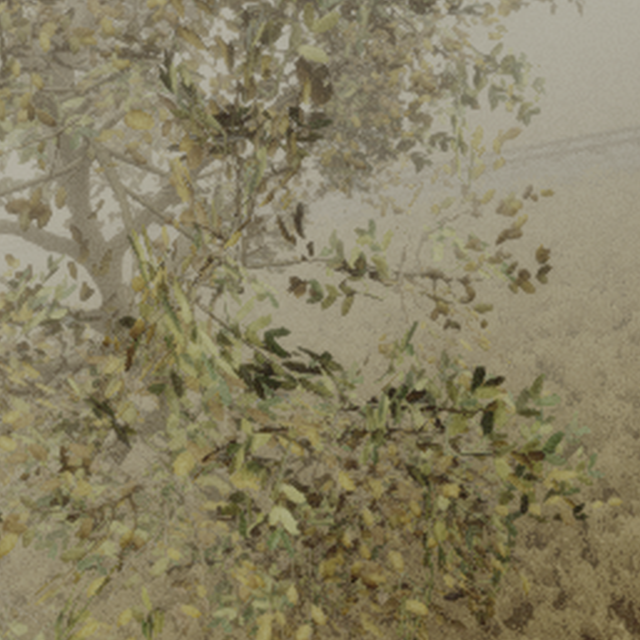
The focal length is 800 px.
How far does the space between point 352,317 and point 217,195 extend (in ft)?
29.0

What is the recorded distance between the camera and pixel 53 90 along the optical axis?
6.09m

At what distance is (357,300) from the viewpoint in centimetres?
1977

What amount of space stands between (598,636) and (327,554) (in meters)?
4.26

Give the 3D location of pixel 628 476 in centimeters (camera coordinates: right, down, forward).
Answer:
(444, 225, 1208)

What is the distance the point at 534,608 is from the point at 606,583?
37.7 inches

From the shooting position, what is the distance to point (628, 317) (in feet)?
54.1

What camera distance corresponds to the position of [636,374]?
13.9 meters

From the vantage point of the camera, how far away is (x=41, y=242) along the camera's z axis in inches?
399

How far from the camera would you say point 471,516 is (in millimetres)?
7467

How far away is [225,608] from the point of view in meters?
7.11

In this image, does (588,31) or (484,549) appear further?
(588,31)

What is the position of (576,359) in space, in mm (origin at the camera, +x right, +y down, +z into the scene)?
(4548, 677, 14788)

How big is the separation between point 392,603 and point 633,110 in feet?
91.9

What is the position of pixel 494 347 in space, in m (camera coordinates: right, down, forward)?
(3.27, 0.48, 15.60)

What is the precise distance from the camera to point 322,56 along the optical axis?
5.47 meters

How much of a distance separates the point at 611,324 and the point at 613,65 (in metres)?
28.5

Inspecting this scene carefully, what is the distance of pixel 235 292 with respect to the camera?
216 inches
